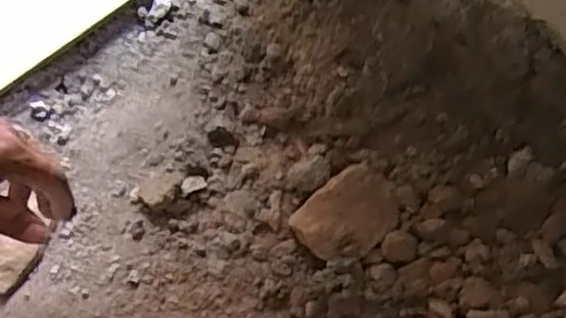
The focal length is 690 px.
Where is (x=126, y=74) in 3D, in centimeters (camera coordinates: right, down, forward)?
(-15.0, -8.1, 69.8)

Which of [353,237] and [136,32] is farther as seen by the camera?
[136,32]

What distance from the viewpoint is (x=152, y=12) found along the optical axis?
2.337 ft

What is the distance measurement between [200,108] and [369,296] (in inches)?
9.78

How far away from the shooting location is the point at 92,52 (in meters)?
0.699

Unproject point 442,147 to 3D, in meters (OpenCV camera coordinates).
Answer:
(0.142, -0.010, 0.608)

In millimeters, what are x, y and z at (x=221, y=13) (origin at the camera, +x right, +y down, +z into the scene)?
(-58, -141, 698)

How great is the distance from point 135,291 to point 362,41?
31.3 centimetres

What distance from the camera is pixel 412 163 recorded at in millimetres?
607

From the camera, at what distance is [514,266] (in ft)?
1.763

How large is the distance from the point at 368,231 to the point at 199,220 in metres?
0.149

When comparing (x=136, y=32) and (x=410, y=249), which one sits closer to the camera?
(x=410, y=249)

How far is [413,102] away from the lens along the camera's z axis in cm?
63.2

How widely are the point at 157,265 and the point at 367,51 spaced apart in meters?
0.280

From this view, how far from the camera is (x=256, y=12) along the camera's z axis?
2.322ft

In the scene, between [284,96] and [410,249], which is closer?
[410,249]

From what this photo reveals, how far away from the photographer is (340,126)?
24.68 inches

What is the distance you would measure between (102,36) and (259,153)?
0.200 m

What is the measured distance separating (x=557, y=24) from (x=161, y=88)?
0.367m

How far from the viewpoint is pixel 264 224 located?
1.928ft

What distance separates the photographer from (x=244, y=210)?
1.954ft
